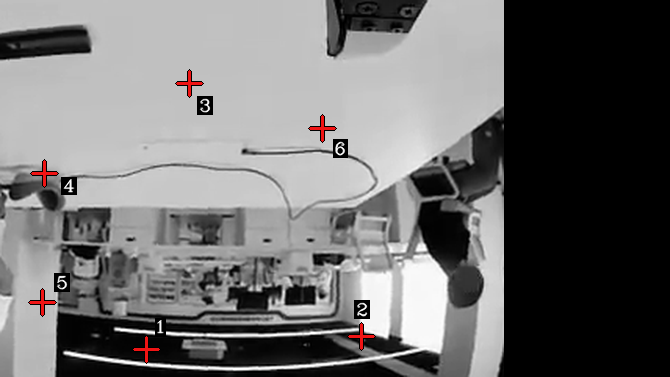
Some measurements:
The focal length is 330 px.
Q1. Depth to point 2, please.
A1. 558 cm

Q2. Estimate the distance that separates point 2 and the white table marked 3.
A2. 629 cm

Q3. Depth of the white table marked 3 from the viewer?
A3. 44 cm

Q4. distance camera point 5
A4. 287 cm

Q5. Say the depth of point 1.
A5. 484 cm

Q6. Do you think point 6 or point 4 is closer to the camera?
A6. Point 6

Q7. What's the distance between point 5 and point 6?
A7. 352 cm

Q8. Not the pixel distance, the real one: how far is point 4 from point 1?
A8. 506 cm

